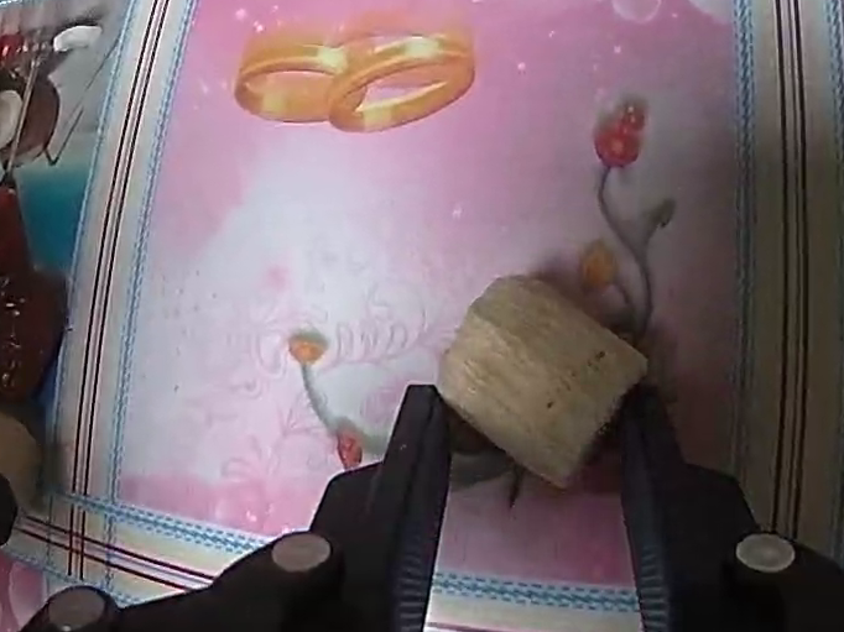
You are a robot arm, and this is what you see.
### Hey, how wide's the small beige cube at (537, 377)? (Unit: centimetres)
That'd be about 2.7 cm.

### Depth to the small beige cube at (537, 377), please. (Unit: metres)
0.109 m, roughly.

